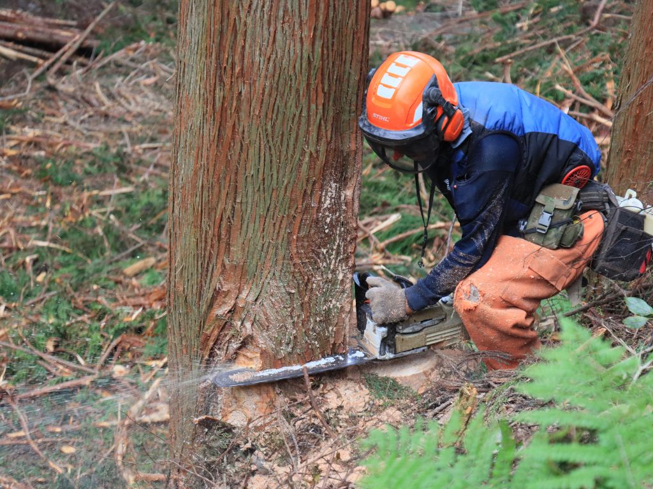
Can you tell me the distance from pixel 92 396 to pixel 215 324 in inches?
87.1

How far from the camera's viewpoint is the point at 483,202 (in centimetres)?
283

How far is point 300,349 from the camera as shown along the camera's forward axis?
2.77 metres

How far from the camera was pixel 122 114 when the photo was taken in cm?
777

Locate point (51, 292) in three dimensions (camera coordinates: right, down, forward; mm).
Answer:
(-2383, 418, 5266)

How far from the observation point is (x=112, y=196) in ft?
21.0

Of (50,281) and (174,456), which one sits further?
(50,281)

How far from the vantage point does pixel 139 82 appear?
8305 millimetres

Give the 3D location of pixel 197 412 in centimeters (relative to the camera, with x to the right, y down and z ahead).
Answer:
(-61, 79, 286)

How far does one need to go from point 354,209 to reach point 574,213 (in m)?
1.26

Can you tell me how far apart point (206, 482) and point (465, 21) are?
7479 mm

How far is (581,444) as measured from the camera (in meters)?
1.43

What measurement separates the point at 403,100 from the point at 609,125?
434cm

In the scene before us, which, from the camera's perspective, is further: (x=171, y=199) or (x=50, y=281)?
(x=50, y=281)

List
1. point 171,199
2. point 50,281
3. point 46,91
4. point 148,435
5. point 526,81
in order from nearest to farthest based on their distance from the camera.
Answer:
point 171,199, point 148,435, point 50,281, point 526,81, point 46,91

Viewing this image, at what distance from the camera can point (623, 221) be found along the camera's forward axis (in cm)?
315

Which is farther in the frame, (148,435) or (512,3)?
(512,3)

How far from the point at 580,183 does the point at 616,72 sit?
407cm

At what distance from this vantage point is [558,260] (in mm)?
3141

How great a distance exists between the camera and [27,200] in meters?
6.37

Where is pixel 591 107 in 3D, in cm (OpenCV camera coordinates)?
(278, -144, 637)

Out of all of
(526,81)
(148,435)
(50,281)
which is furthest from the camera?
(526,81)

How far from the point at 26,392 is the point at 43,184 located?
10.0ft
